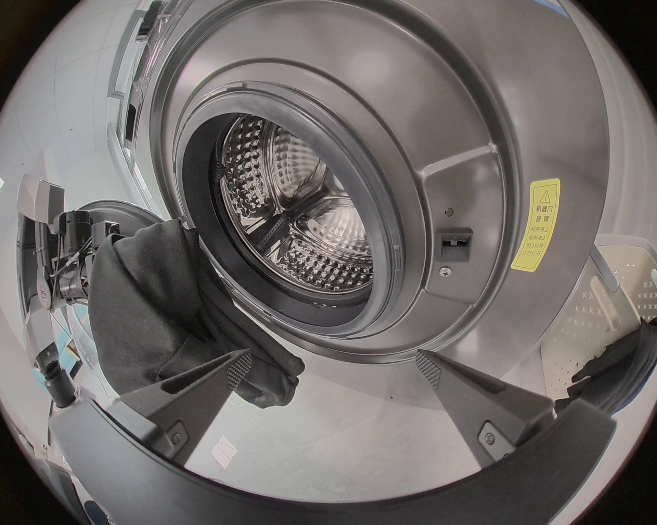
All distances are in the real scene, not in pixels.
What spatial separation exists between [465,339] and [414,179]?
0.141 m

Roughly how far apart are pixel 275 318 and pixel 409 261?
25.8 cm

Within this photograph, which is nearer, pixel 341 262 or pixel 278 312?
pixel 278 312

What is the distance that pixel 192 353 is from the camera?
0.128 m

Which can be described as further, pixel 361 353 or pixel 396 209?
pixel 361 353

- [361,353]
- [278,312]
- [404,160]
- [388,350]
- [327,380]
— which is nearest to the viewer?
[404,160]

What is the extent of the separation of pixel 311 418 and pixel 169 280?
0.486 metres

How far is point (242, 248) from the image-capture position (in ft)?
1.072

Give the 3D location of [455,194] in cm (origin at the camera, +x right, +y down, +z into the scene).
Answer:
(6.5, -3.5, 7.6)

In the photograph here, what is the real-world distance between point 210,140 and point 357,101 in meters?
0.188

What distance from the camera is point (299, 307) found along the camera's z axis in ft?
1.014

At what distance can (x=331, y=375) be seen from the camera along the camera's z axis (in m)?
0.398

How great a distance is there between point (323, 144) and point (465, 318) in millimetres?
157

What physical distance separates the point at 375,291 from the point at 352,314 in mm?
102

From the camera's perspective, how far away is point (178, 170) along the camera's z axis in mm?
165

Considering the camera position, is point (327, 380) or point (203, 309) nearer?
point (203, 309)

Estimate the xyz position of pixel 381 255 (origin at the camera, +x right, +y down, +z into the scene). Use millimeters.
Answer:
(36, -5, 117)

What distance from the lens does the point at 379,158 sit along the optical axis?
0.084 m

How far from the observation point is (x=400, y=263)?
11.5cm

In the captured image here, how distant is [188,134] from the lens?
12.1cm

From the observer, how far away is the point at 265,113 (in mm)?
86

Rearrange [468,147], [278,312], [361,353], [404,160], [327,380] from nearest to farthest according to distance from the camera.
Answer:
[468,147] → [404,160] → [361,353] → [278,312] → [327,380]

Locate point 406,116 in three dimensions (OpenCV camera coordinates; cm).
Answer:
(3.6, -6.9, 6.5)
